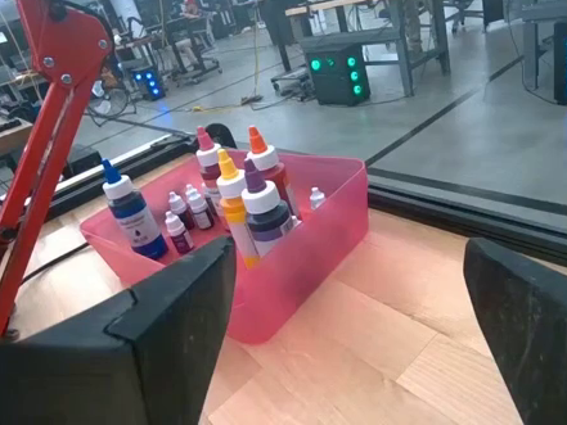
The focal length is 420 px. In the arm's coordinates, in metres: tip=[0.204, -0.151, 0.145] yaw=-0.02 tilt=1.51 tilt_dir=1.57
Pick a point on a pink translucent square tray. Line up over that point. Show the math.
Pink translucent square tray: pixel (311, 253)
Spot straight below the gripper: below the image
Offset right in the image ≈ -0.045 m
Offset up in the image ≈ 0.192 m
Image right, in the arm's axes = (cos(yaw), sin(yaw)) = (cos(-0.02), sin(-0.02)) = (1.000, -0.020)
Image up, in the arm's axes = (-sin(yaw), cos(yaw)) = (0.020, 1.000)
Move = offset right * image right + offset up * image up = -0.045 * (1.000, -0.020) + 0.192 * (0.020, 1.000) = (-0.041, 0.193) m
Goal = tip + move = (0.204, -0.151) + (-0.041, 0.193) = (0.163, 0.042) m
Length of the move = sqrt((-0.041)^2 + 0.193^2) = 0.197 m
Lined up to begin with (within 0.02 m)? 0.197 >= 0.02, so no
